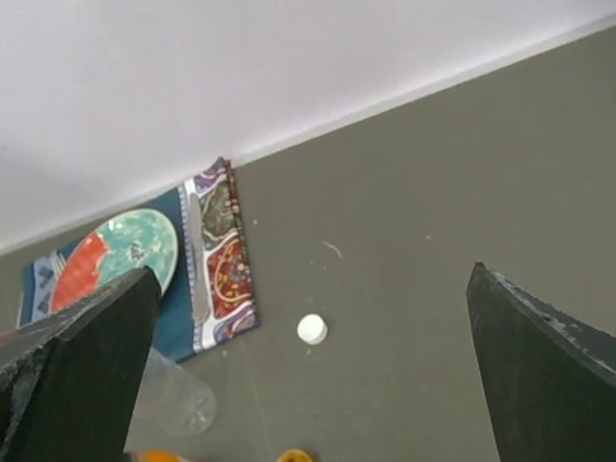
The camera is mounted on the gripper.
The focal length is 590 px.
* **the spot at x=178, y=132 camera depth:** 89 centimeters
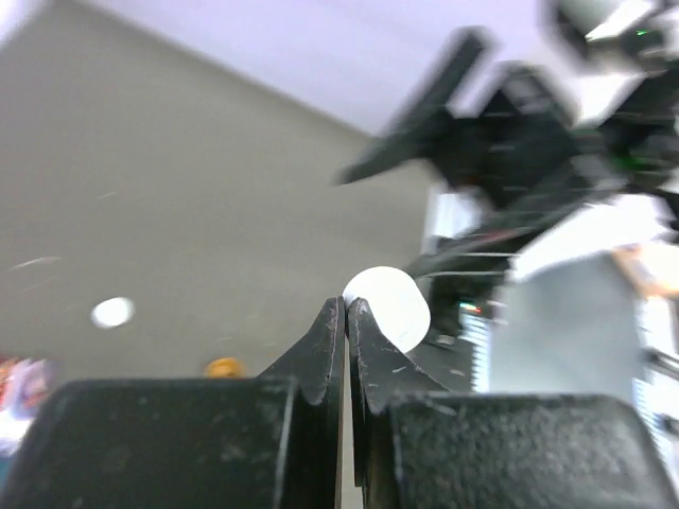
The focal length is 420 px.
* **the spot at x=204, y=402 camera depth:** 4 centimeters
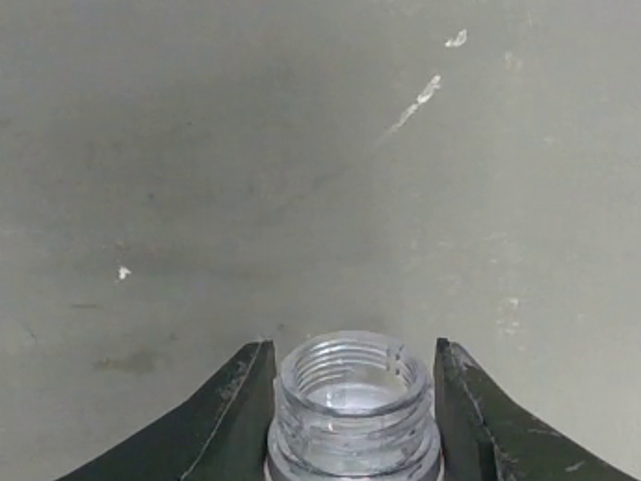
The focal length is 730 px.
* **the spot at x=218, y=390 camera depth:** 12 centimeters
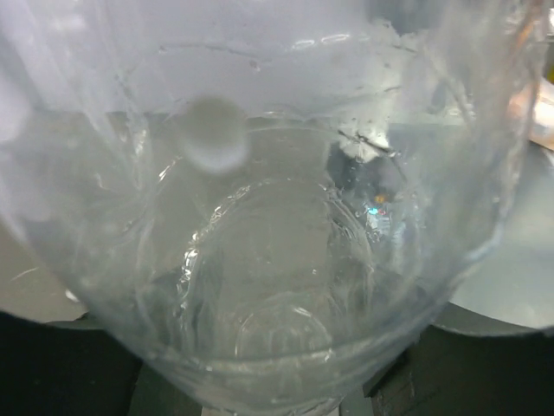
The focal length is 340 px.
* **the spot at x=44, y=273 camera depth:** 55 centimeters
